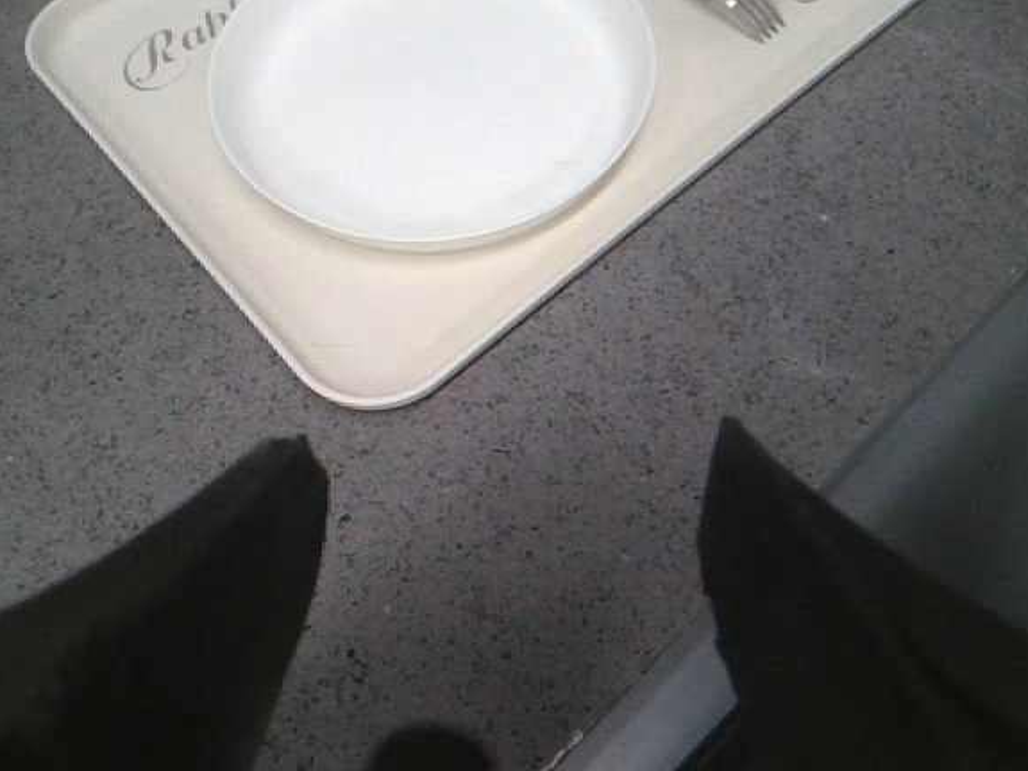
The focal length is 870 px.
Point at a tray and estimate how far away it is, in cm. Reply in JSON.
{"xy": [374, 324], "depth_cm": 32.4}
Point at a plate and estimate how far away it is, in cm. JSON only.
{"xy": [433, 77], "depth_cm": 38.1}
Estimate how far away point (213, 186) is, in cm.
35.9
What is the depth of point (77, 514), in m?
0.29
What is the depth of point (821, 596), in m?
0.09
